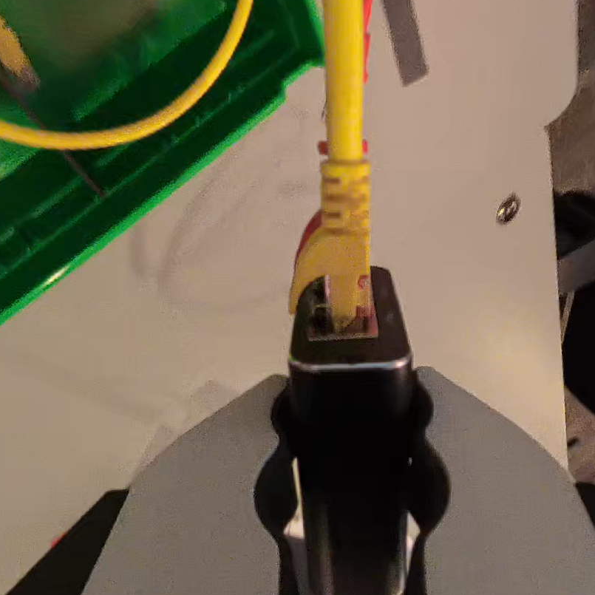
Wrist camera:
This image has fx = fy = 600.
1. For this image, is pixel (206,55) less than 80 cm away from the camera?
Yes.
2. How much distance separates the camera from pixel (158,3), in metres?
0.398 m.
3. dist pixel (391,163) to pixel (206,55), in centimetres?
19.8 cm.
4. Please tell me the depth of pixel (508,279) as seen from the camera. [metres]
0.752 m.
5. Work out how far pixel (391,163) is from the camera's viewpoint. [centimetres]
53.7 cm.
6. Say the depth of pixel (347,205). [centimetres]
10.7 cm.
